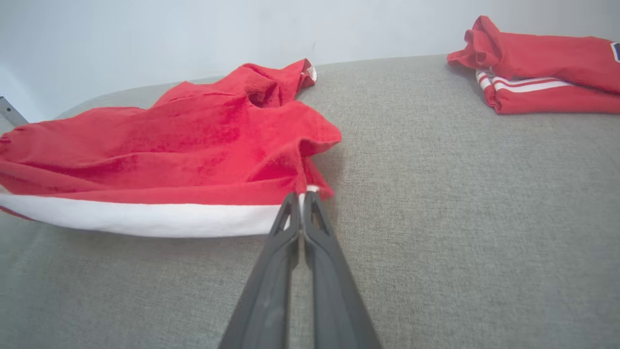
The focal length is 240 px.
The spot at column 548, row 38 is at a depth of 25.3 centimeters.
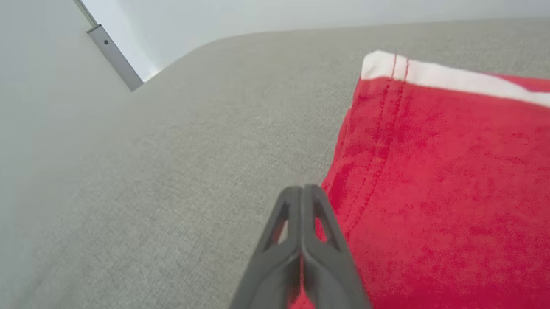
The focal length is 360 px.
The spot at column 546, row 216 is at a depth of 16.2 centimeters.
